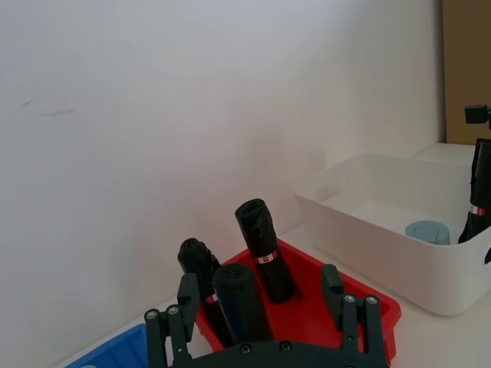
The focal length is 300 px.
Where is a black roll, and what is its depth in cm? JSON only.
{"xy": [253, 215], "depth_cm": 39.4}
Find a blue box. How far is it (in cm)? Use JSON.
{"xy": [125, 352], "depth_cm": 38.5}
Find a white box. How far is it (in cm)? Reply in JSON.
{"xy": [358, 205], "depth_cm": 61.4}
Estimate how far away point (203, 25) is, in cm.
48.6
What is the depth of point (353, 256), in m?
0.449
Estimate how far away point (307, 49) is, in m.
0.582
